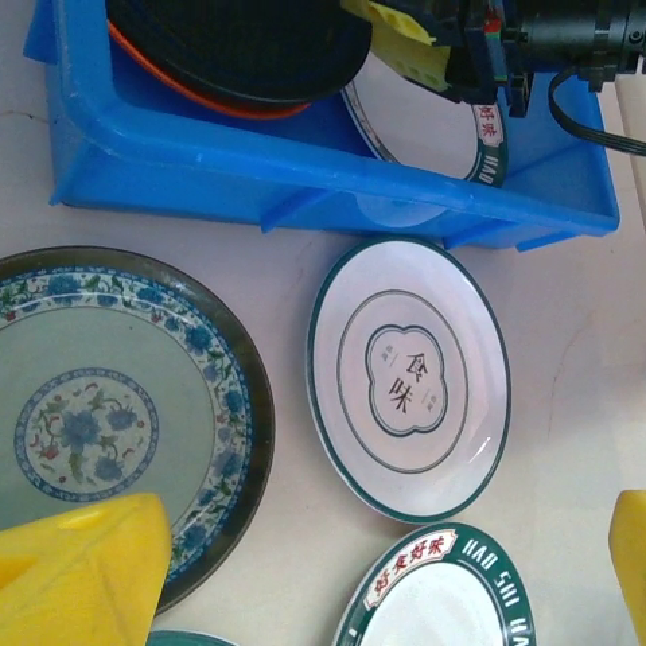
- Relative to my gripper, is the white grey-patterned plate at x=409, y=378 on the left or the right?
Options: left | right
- right
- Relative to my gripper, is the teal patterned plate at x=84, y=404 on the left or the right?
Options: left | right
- left
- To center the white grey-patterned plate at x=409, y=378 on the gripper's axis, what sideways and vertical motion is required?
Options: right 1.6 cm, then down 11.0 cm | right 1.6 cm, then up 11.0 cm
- right 1.6 cm, then down 11.0 cm
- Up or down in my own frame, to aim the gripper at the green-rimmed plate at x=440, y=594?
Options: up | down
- down
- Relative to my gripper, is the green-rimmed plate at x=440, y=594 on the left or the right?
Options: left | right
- right
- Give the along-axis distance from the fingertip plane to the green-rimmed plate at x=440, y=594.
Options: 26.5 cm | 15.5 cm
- 15.5 cm
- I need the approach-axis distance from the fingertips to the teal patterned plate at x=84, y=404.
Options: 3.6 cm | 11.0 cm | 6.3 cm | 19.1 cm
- 11.0 cm
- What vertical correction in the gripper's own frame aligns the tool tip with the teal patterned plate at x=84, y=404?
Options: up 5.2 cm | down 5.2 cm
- down 5.2 cm
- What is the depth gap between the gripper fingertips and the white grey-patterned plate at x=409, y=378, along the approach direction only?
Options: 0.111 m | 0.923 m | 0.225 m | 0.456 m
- 0.225 m
